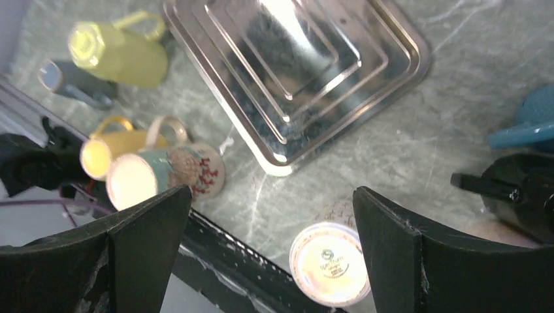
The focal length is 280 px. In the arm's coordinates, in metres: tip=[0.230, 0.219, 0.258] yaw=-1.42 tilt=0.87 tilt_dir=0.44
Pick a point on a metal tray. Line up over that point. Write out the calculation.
Metal tray: pixel (306, 62)
Going straight down, the gripper lands at: (340, 160)
Offset right in the picture ≈ -0.045 m
Offset up in the picture ≈ 0.135 m
Picture right, in the arm's axes = (cos(yaw), sin(yaw)) = (cos(-1.42), sin(-1.42)) = (0.150, -0.989)
Picture up, in the arm's axes = (-sin(yaw), cos(yaw)) = (0.989, 0.150)
Move = offset right × picture right + offset up × picture up = -0.045 × (0.150, -0.989) + 0.135 × (0.989, 0.150) = (0.127, 0.065) m
Goal = tip + move = (0.230, 0.219) + (0.127, 0.065) = (0.357, 0.284) m
Length of the move = √(0.127² + 0.065²) = 0.143 m
Lined up before the move (within 0.02 m)? 0.143 ≥ 0.02, so no
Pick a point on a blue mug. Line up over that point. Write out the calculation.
Blue mug: pixel (66, 81)
Going straight down, the gripper lands at: (340, 160)
Offset right in the picture ≈ -0.393 m
Offset up in the picture ≈ 0.119 m
Picture right, in the arm's axes = (cos(yaw), sin(yaw)) = (cos(-1.42), sin(-1.42)) = (0.150, -0.989)
Picture up, in the arm's axes = (-sin(yaw), cos(yaw)) = (0.989, 0.150)
Move = offset right × picture right + offset up × picture up = -0.393 × (0.150, -0.989) + 0.119 × (0.989, 0.150) = (0.059, 0.407) m
Goal = tip + move = (0.230, 0.219) + (0.059, 0.407) = (0.289, 0.626) m
Length of the move = √(0.059² + 0.407²) = 0.411 m
Lined up before the move (within 0.02 m)? 0.411 ≥ 0.02, so no
